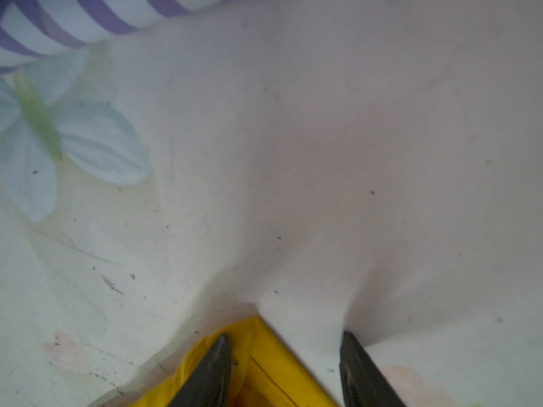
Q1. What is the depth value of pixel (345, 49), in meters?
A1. Seen from the camera, pixel (345, 49) lies at a depth of 0.064 meters.

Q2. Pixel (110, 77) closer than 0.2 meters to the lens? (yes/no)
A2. yes

